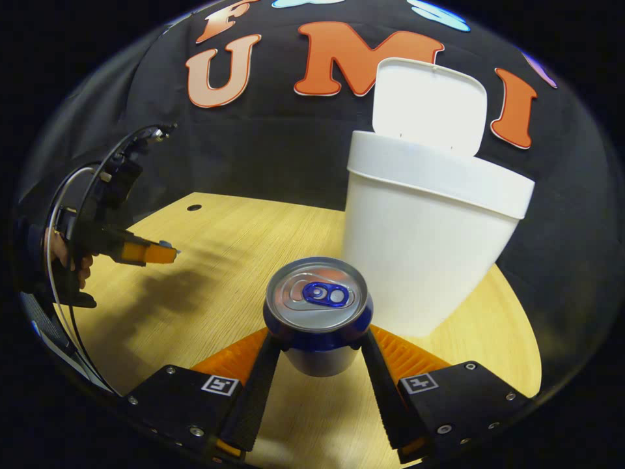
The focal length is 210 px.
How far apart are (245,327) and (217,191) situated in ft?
2.041

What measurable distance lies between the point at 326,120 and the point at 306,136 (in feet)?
0.241

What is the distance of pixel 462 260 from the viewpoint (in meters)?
0.168

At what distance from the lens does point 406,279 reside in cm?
20.8

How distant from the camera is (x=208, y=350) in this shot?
0.228 metres

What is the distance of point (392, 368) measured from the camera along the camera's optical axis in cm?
7.9

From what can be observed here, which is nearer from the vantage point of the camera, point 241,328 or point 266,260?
point 241,328

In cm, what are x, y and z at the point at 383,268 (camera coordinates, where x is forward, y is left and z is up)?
(21.4, -7.7, -4.2)

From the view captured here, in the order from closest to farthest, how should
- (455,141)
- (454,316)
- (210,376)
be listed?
(210,376), (455,141), (454,316)

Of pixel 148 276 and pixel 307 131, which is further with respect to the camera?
pixel 307 131

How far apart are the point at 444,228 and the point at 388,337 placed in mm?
118

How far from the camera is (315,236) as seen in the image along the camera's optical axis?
0.519 metres

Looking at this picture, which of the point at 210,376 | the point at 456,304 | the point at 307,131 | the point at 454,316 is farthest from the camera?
the point at 307,131

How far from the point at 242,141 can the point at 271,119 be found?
0.126 meters

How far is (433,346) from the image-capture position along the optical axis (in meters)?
0.238

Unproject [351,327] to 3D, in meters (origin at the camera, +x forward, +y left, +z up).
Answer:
(0.096, -0.020, -0.054)

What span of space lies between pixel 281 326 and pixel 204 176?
767 mm

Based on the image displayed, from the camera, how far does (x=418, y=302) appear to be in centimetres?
21.7

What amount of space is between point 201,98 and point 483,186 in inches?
29.01

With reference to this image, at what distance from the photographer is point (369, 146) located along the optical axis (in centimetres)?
16.3

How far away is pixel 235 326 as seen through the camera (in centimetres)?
27.5

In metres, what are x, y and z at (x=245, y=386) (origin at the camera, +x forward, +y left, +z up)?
(0.066, 0.031, -0.077)

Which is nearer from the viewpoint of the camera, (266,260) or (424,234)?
(424,234)
